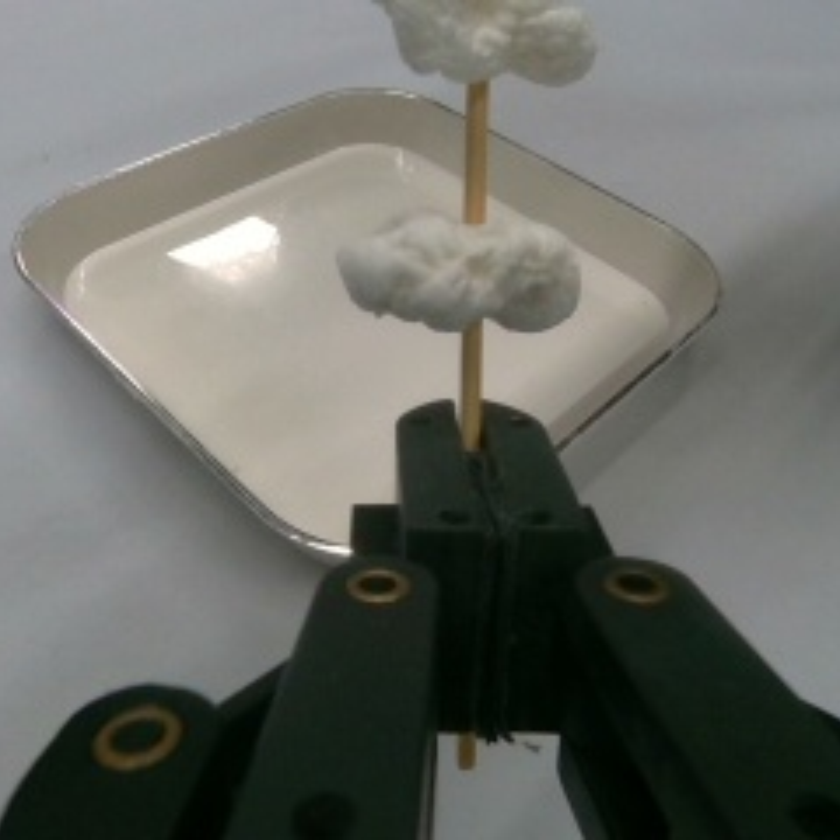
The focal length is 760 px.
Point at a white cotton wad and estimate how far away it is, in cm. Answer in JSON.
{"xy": [442, 271], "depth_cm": 9.1}
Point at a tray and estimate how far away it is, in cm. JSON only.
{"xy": [176, 253], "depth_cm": 22.3}
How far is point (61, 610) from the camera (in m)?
0.150
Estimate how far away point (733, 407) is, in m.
0.201
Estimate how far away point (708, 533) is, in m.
0.173
